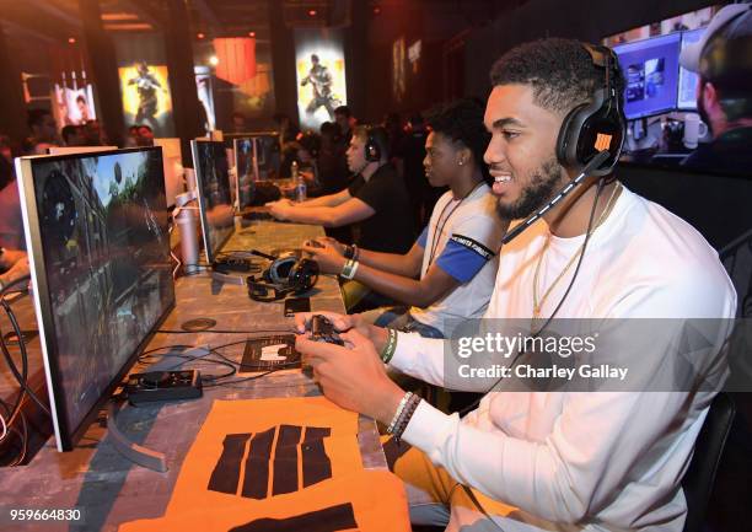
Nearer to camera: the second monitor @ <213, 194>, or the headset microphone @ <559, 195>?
The headset microphone
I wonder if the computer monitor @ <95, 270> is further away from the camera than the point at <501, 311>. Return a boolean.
False
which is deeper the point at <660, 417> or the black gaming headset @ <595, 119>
The black gaming headset @ <595, 119>
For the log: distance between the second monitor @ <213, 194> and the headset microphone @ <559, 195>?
1.043 m
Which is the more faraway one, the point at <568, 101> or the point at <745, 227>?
The point at <745, 227>
